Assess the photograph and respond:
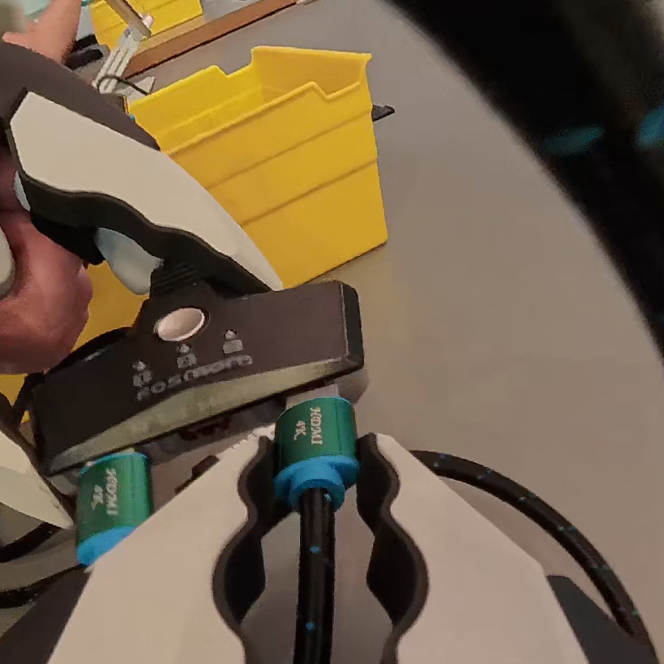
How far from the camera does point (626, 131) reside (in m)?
0.041

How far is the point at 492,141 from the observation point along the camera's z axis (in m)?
0.556

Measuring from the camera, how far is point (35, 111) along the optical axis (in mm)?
217

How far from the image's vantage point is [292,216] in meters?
0.420

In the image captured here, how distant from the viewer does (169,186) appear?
0.704 feet

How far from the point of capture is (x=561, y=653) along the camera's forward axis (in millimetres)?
74

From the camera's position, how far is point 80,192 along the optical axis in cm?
20.9
